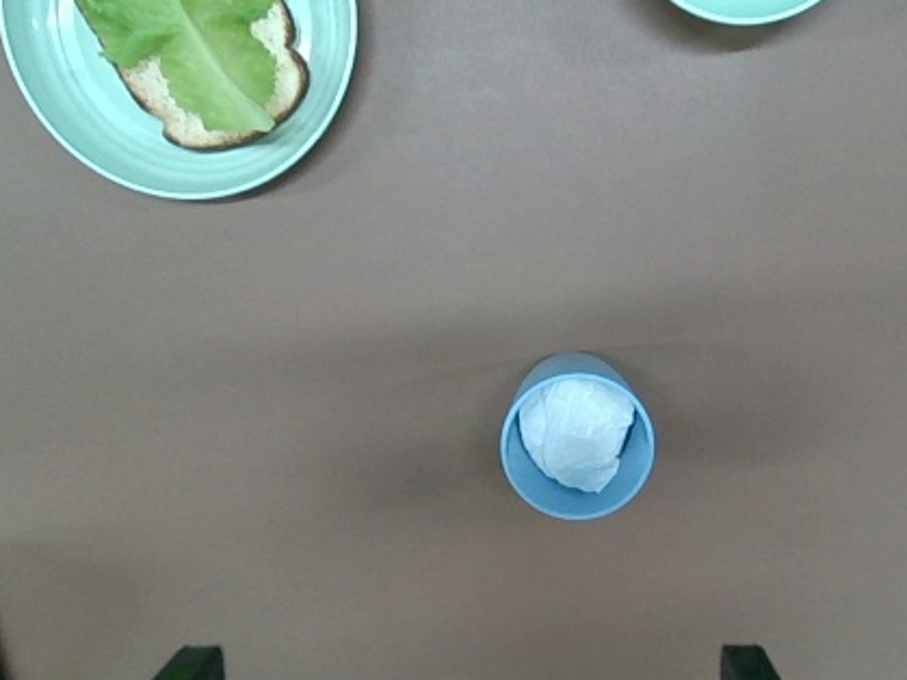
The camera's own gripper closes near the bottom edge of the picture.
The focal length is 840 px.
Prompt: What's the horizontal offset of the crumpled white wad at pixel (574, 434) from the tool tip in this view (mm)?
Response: 35 mm right, more or less.

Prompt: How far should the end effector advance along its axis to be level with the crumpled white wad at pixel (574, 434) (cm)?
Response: About 29.8 cm.

